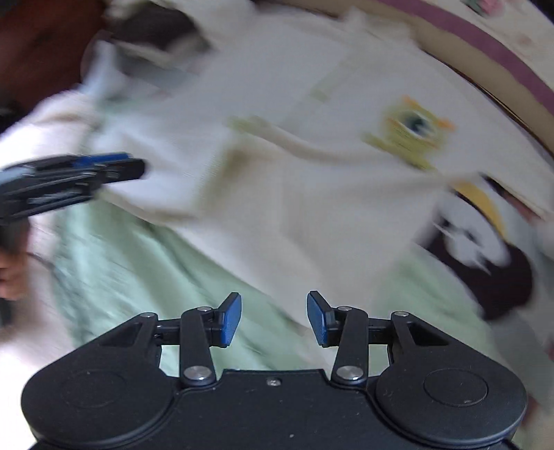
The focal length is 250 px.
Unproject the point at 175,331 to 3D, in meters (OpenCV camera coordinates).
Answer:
(-0.034, 0.033, 0.083)

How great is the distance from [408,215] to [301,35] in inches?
16.79

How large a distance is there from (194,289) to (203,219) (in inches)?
3.32

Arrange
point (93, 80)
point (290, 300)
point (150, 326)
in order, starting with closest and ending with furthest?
point (150, 326), point (290, 300), point (93, 80)

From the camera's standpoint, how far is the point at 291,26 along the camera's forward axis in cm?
42.8

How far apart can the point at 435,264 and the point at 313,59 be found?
38.7cm

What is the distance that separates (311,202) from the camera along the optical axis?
0.958ft

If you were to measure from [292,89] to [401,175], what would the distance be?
214 millimetres

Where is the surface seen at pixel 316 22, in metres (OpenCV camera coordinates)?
(0.100, -0.482, 0.420)

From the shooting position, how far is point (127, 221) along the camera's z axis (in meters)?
0.325

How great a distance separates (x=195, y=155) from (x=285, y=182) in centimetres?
12.7

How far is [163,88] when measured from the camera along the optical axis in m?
0.428

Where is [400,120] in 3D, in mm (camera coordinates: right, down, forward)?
(184, -169, 309)

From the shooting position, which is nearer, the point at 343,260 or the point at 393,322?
the point at 393,322

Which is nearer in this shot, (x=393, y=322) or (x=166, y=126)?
(x=393, y=322)

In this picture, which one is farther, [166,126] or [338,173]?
[166,126]

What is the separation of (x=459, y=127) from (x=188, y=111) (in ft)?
1.436

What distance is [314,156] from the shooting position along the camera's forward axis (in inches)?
12.26

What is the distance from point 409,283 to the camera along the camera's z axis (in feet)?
0.805

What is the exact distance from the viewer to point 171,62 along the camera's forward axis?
465 millimetres

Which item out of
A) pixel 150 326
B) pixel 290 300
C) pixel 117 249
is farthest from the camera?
pixel 117 249

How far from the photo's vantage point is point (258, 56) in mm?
402

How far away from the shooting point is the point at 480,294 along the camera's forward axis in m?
0.224
